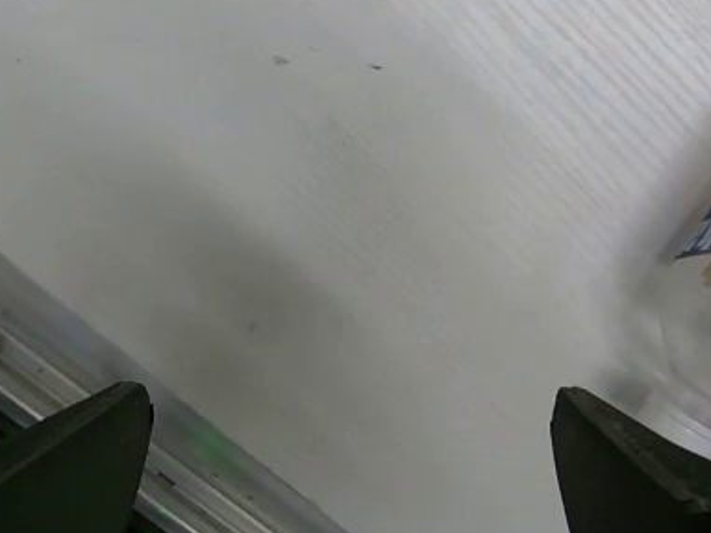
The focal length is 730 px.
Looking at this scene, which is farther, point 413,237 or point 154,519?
point 154,519

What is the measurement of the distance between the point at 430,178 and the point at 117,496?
18.4 centimetres

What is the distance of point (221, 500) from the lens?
1.070ft

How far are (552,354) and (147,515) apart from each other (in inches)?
7.61

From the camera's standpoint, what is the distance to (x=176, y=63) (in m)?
0.278

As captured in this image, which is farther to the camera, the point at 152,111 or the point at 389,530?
the point at 389,530

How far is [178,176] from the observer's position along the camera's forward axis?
0.944 feet

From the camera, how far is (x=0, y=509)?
0.092 meters

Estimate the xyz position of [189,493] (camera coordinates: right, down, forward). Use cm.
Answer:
(-7.6, 10.4, 32.7)

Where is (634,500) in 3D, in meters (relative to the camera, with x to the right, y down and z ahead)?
(0.039, 0.033, 0.099)

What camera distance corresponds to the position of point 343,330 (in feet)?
0.980

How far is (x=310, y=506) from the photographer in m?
0.320

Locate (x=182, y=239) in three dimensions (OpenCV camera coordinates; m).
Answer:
(-0.069, -0.010, 0.294)

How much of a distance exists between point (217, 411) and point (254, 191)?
3.78 inches

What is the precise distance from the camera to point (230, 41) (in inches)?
10.86

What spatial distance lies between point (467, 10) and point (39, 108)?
16.5 cm

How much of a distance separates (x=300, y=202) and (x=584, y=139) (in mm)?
111

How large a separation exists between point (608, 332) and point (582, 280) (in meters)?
0.025

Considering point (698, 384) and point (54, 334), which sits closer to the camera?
point (698, 384)

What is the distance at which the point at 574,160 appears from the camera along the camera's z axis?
0.279 meters

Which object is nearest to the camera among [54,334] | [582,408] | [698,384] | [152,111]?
[582,408]

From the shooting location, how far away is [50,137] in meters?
0.287

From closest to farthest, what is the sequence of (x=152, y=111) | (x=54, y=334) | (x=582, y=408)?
(x=582, y=408) → (x=152, y=111) → (x=54, y=334)
